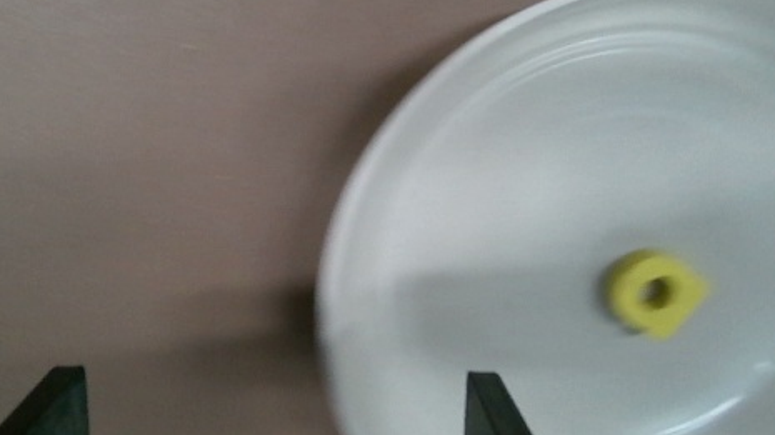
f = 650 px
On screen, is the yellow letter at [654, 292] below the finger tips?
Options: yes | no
no
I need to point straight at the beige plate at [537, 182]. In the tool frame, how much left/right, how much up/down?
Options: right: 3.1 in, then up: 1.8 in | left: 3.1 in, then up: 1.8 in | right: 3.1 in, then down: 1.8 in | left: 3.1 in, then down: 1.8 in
right: 3.1 in, then up: 1.8 in
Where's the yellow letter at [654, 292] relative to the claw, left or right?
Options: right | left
right
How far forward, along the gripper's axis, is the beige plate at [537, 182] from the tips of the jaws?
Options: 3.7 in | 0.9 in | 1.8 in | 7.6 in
1.8 in
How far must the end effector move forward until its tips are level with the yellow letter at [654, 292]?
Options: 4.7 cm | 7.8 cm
4.7 cm
